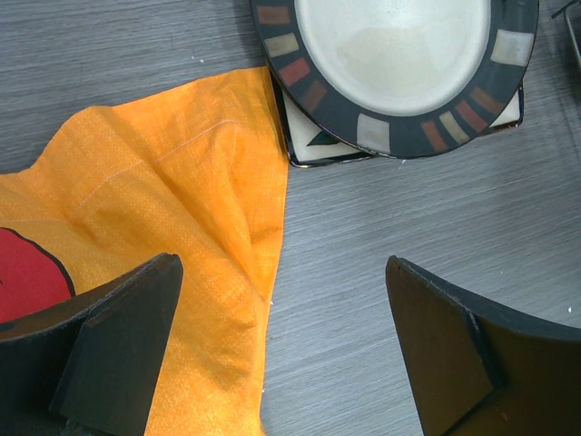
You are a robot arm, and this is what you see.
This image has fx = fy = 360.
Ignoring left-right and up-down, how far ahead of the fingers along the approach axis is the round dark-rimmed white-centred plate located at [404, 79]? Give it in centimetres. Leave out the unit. 17.5
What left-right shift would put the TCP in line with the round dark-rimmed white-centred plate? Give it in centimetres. right: 9.2
